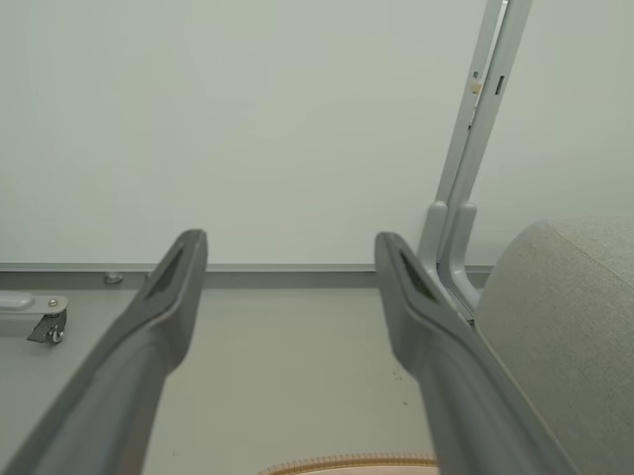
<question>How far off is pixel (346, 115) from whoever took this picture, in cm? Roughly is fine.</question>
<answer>77</answer>
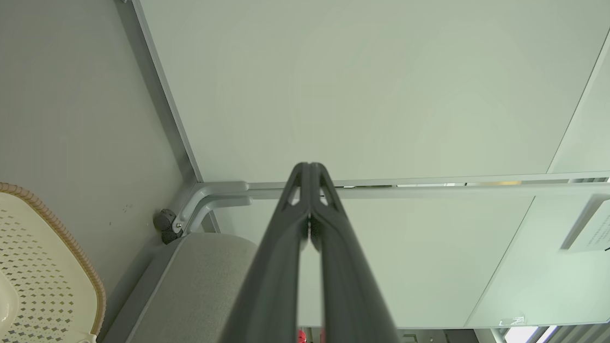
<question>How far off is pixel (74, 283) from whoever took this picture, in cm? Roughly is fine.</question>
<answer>41</answer>
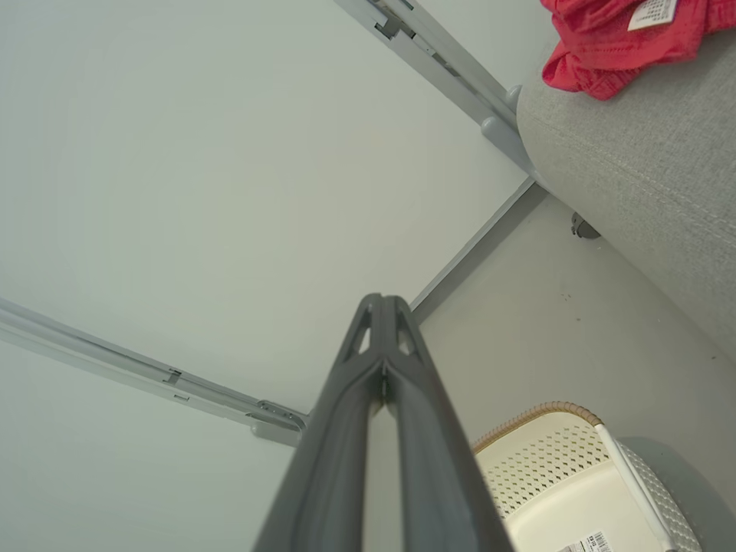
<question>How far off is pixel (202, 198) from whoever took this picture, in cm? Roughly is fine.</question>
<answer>78</answer>
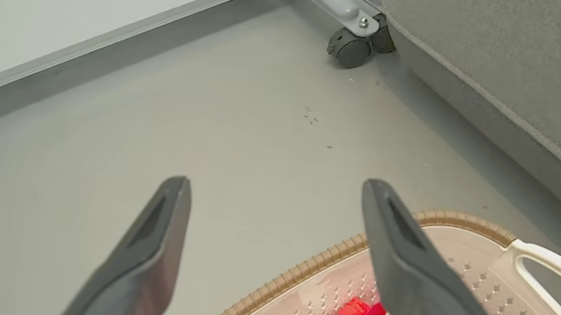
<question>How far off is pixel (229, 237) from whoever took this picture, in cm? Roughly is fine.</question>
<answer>49</answer>
